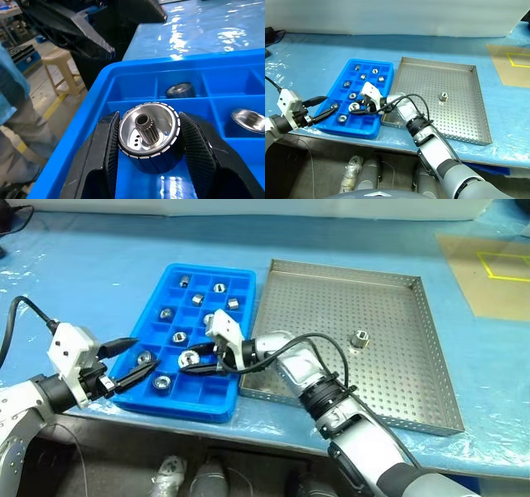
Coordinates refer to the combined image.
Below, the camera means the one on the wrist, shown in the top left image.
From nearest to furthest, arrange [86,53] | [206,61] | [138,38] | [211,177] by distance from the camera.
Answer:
1. [211,177]
2. [86,53]
3. [206,61]
4. [138,38]

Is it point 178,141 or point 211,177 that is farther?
point 178,141

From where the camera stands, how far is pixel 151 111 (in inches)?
3.97

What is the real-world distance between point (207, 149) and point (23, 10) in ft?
0.442

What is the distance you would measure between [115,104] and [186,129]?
101 mm

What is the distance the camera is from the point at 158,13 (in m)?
0.123

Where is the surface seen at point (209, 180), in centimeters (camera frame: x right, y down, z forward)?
(3.1, 3.1, 6.3)

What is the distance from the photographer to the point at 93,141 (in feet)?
0.228

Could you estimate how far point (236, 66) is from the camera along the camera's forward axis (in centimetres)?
17.8

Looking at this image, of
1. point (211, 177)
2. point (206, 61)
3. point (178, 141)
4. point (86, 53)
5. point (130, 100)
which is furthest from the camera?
point (130, 100)

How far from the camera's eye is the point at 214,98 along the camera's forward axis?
0.511 ft

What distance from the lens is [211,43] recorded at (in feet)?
1.095

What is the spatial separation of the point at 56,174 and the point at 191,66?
0.168 metres

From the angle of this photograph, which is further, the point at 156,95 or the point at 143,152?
the point at 156,95

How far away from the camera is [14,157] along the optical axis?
77.4cm

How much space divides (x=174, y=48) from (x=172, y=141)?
0.308 metres

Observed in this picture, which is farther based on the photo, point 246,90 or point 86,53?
point 246,90

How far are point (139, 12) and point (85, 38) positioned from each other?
0.193 feet

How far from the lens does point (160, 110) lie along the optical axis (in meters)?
0.098

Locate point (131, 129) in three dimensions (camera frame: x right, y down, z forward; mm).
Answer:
(1, 18, 97)

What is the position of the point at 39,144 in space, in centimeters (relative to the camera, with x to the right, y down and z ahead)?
(-49.5, 24.3, 88.3)

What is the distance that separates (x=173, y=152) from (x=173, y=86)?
12.7cm

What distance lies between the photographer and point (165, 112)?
3.76 inches
